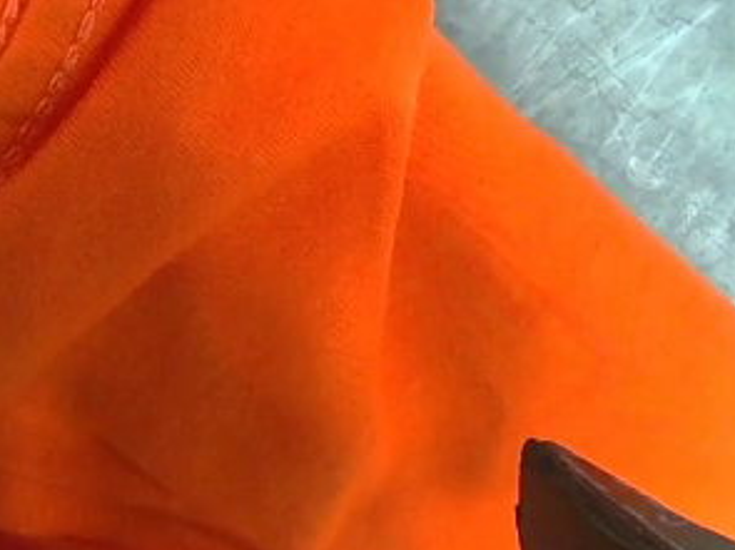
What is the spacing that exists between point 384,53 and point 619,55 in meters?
0.05

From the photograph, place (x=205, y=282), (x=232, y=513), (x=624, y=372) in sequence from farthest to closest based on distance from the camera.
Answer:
(x=624, y=372)
(x=232, y=513)
(x=205, y=282)

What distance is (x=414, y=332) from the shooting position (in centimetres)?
15.7

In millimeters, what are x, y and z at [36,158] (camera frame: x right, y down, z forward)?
(-39, -14, 113)

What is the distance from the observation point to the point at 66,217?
0.381ft

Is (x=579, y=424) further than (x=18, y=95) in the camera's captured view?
Yes

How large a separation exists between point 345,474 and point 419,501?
0.02 metres

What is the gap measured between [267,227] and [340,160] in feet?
0.04

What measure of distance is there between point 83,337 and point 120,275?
15 mm

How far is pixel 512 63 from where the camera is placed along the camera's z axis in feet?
0.51

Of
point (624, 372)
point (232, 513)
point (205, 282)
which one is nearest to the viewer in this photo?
point (205, 282)

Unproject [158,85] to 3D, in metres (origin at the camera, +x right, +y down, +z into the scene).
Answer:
(-0.025, -0.022, 0.116)

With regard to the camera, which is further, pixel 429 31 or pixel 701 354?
pixel 701 354

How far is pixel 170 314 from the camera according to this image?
0.14m

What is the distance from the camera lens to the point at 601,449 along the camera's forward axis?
0.18 metres

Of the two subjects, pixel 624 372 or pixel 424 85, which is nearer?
pixel 424 85

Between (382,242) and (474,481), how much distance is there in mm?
54

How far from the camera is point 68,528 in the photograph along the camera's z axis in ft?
0.49

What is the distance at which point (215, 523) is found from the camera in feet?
0.51

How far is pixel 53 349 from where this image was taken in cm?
12.6

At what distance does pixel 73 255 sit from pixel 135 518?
5.5 centimetres

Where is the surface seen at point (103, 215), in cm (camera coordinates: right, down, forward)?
(-3.3, -0.7, 11.8)

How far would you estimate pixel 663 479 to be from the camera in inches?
7.47
